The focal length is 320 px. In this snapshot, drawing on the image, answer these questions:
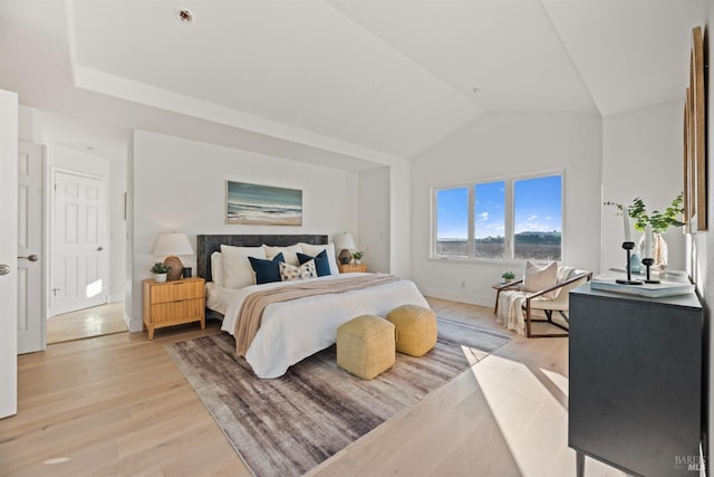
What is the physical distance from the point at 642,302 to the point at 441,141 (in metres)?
4.74

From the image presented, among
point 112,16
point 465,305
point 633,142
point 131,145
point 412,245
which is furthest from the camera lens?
point 412,245

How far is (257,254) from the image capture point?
4.27 meters

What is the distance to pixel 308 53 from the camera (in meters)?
3.18

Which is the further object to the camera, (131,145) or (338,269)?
(338,269)

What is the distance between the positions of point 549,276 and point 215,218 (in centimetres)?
452

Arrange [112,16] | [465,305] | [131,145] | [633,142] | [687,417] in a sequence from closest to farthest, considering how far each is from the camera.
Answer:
[687,417] → [112,16] → [633,142] → [131,145] → [465,305]

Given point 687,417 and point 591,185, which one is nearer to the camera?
point 687,417

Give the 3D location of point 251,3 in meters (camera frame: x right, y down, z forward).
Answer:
(-0.86, -1.91, 2.58)

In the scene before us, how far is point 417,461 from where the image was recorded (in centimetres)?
167

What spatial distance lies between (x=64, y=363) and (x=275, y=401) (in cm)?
217

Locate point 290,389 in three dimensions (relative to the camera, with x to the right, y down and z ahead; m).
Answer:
(-0.51, 1.16, 2.43)

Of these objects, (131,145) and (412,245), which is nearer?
(131,145)

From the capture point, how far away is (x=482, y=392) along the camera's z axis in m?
2.39

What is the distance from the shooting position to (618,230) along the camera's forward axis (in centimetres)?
330

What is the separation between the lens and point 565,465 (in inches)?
64.8

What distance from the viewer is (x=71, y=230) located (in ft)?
16.1

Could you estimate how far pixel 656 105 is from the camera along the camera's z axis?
3.07 meters

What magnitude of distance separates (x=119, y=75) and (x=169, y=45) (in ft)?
2.06

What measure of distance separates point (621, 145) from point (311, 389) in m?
3.86

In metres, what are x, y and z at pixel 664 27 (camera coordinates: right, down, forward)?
(1.90, -1.30, 1.96)

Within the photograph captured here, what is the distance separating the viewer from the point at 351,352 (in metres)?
2.62

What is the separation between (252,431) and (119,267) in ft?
17.0
